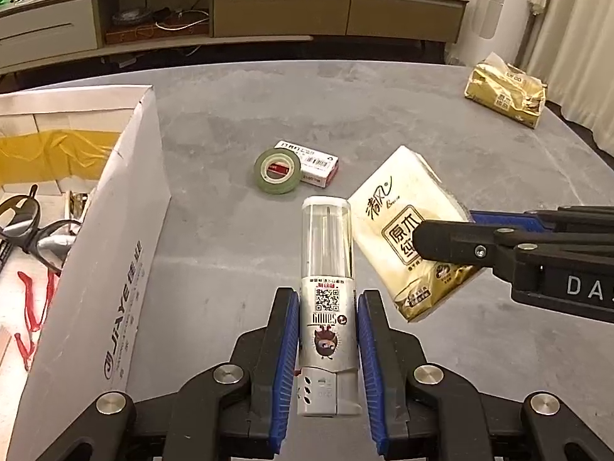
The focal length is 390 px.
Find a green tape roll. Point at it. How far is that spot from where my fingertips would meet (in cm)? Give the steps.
Where the fingertips would meet: at (325, 301), depth ≈ 13.1 cm
Green tape roll: at (279, 166), depth ≈ 38.3 cm
Forward = object depth - fingertip depth = 38.3 - 13.1 = 25.2 cm
Right of the fingertips ≈ -4.6 cm
Down from the fingertips ≈ -6.8 cm
Total distance = √(forward² + right² + down²) = √(25.2² + (-4.6)² + (-6.8)²) = 26.5 cm
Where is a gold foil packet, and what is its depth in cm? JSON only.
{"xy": [499, 87], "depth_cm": 56.5}
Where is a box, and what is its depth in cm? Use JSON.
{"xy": [83, 146], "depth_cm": 30.2}
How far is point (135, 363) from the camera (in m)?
0.233
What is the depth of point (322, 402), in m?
0.104
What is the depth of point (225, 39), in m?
1.461
